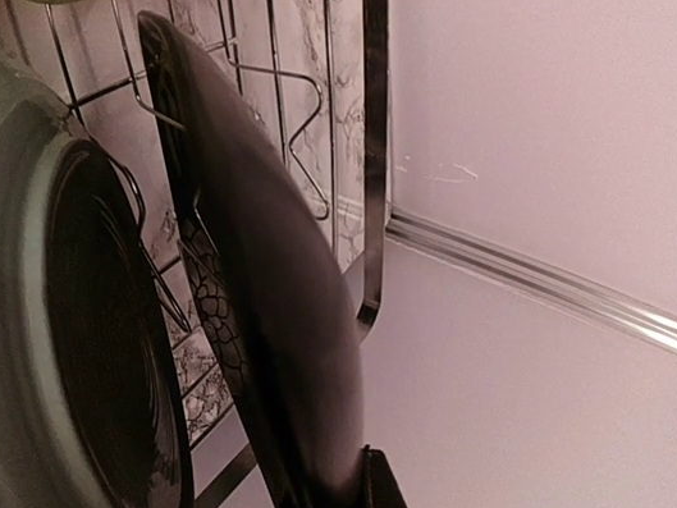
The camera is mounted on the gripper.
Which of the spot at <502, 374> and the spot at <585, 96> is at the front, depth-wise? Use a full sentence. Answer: Depth-wise, of the spot at <502, 374> and the spot at <585, 96>, the nearer is the spot at <585, 96>.
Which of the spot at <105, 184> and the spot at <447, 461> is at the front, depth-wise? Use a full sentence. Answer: Depth-wise, of the spot at <105, 184> and the spot at <447, 461>, the nearer is the spot at <105, 184>.
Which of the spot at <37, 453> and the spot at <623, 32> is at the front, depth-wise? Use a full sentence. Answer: Depth-wise, of the spot at <37, 453> and the spot at <623, 32>, the nearer is the spot at <37, 453>.
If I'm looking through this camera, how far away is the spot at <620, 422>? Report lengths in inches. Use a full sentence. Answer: Relative to the camera, the spot at <620, 422> sits at a depth of 15.2 in.
